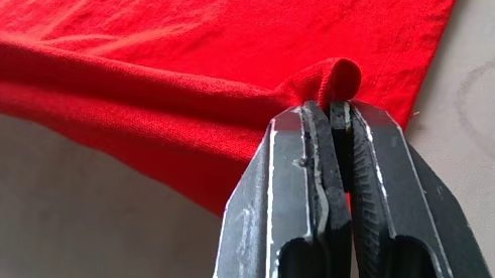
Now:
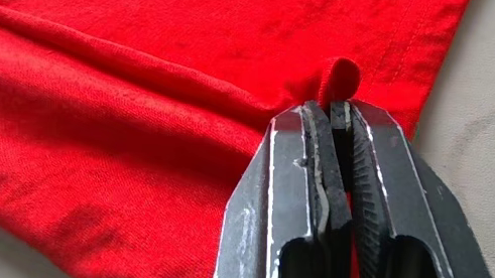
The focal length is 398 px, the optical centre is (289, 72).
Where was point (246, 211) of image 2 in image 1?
on the gripper
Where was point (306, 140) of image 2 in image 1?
on the gripper
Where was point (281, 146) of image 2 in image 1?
on the gripper
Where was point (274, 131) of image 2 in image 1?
on the gripper
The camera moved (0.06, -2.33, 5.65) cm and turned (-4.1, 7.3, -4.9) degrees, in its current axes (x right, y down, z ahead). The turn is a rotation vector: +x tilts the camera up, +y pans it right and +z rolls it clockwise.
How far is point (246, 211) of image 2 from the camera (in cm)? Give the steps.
In image 1: it moves with the camera, so can't triangulate
Depth ~ 6.4 cm
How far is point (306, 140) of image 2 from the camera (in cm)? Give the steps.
In image 1: it moves with the camera, so can't triangulate
Depth ~ 7.6 cm
